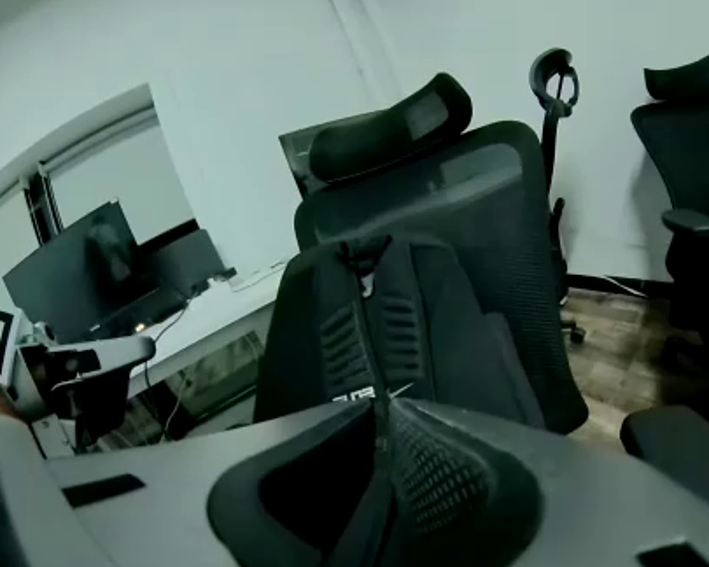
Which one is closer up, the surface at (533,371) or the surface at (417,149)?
surface at (533,371)

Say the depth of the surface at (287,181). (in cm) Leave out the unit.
128.1

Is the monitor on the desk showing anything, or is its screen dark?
The monitor's screen is dark.

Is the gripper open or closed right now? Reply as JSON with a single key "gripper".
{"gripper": "closed"}

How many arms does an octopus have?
An octopus has eight arms.

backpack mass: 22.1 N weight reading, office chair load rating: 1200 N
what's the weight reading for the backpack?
22.1 N

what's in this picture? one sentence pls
A tilted view of an office with a black backpack on a mesh office chair, more chairs by the wall, and a white desk with a monitor near a window, seen past a gripper at the bottom.

